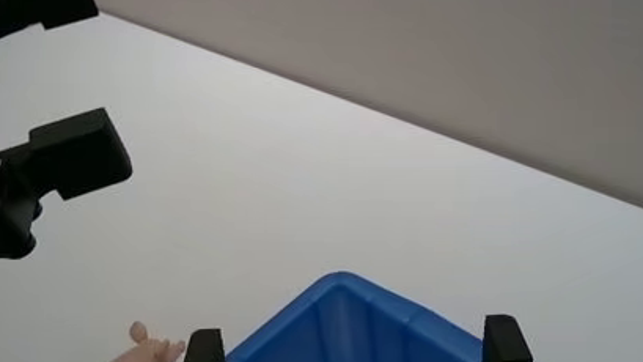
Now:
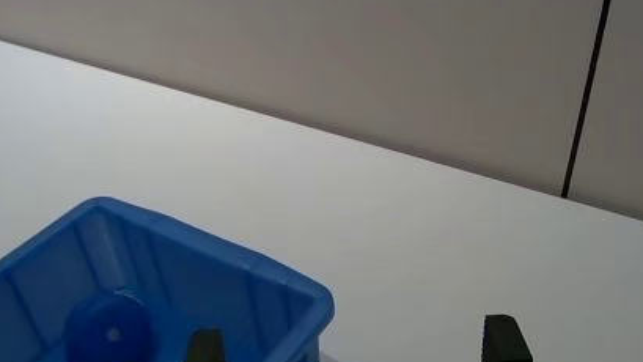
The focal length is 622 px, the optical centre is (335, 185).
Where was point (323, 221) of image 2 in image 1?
[586, 310]
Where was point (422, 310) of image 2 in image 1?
out of view
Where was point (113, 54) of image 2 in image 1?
[321, 73]
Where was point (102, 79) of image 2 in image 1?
[308, 100]
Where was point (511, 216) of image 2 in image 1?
out of view
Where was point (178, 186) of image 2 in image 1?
[401, 241]
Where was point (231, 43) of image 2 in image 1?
[465, 73]
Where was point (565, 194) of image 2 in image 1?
out of view
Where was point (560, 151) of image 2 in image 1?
out of view
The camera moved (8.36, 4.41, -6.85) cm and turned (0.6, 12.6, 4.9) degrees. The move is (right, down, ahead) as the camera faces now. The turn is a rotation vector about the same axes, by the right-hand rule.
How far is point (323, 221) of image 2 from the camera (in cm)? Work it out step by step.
In image 1: (586, 310)
Lens distortion: small
Without the rotation = (586, 310) rotated by (-0.6, -12.6, -4.9) degrees = (447, 294)
Disparity in x = 447 - 323 = 124 px
Pixels from centre = 447 - 335 = 112 px
Depth = (focal length · move right - pixels from centre · move ahead) / disparity = (622 · 8.36 - 112 · (-6.85)) / 124 = (5199.92 - (-767.2)) / 124 = 5967.12 / 124 = 48.1 cm
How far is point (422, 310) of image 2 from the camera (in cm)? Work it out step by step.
In image 1: out of view, so can't triangulate
Depth by eye ≈ 39.5 cm
